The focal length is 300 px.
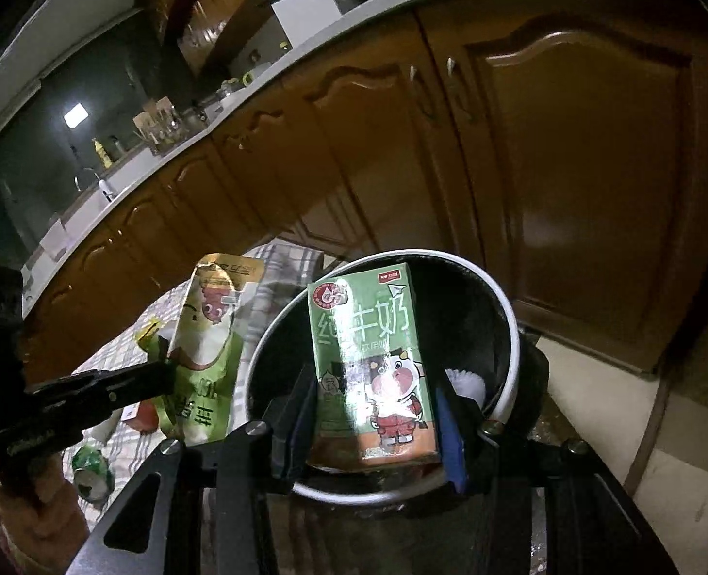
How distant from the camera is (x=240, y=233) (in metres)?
1.590

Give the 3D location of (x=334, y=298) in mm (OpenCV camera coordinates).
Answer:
(-9, 5, 133)

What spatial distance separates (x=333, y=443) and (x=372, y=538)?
5.58 inches

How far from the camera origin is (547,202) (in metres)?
0.400

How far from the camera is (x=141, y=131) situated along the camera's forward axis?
133.6cm

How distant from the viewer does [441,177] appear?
539mm

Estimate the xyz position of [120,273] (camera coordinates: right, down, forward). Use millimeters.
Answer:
(-1227, -80, 1214)

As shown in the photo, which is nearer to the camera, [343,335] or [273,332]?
[343,335]

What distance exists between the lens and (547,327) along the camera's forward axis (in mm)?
594

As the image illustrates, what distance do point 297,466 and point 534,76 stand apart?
1.516 ft

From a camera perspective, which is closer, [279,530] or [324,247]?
[279,530]

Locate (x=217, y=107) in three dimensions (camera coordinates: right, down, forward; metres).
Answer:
(-0.902, -1.165, 1.538)

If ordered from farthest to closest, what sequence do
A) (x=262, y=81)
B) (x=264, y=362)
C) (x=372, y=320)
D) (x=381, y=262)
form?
(x=262, y=81)
(x=381, y=262)
(x=264, y=362)
(x=372, y=320)

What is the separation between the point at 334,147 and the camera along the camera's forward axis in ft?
2.337

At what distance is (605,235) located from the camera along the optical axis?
1.125ft

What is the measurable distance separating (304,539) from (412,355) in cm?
16.2

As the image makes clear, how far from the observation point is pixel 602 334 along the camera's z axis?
464mm

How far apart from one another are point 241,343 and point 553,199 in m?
0.476

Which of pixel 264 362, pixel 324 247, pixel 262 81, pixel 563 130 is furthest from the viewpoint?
pixel 324 247

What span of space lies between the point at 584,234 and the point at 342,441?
19.39 inches

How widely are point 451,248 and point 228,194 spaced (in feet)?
4.214

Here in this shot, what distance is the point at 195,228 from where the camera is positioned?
56.04 inches

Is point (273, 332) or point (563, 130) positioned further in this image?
point (563, 130)
